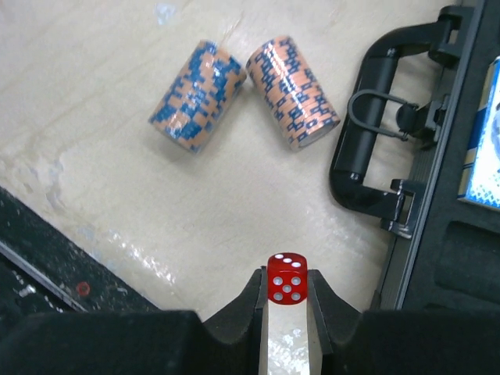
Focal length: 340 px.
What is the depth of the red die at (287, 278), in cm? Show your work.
True size ≈ 2.3 cm
Endpoints: (287, 252), (287, 305)
Size in the image = 305 - 252 = 53 px
Distance from the camera = focal length × true size / size in the image = 340 × 2.3 / 53 = 14.8 cm
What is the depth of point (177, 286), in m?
0.250
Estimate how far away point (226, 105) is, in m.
0.239
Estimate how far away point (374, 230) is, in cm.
25.7
